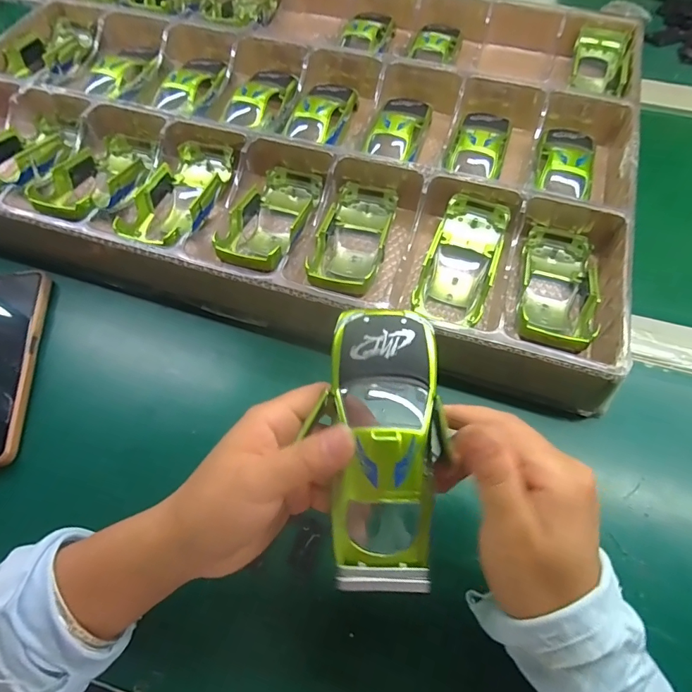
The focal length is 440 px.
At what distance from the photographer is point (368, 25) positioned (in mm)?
497

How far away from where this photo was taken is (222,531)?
19.9 cm

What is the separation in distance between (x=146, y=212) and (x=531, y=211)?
32.5 cm

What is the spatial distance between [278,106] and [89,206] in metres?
0.215

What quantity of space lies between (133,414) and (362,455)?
0.211m

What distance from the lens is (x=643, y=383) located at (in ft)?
1.070

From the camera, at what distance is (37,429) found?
0.323m

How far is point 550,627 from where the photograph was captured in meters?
0.178

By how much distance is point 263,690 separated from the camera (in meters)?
0.267

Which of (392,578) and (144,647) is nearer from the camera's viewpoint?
(392,578)

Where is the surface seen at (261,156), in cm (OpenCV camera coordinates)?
(-7.6, -17.2, 41.0)

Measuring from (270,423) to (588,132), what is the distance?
0.434 m

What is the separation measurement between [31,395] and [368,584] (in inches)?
11.37

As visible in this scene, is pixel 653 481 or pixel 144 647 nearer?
pixel 144 647

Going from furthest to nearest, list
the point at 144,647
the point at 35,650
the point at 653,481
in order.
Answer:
the point at 653,481 > the point at 144,647 > the point at 35,650

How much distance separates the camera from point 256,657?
27.3cm

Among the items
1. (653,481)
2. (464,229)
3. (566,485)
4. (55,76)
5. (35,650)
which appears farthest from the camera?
(55,76)

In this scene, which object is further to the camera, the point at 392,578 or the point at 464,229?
the point at 464,229

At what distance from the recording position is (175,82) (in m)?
0.456

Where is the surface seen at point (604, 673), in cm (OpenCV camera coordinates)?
(10.7, 13.5, 17.7)

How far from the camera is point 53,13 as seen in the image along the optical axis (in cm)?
52.4

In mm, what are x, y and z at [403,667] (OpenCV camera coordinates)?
(36, 201, 271)

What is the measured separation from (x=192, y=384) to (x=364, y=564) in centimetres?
20.1
